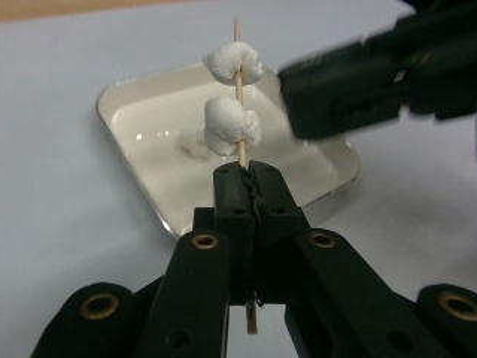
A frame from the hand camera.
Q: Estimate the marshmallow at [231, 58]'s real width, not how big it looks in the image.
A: Maybe 2.3 centimeters.
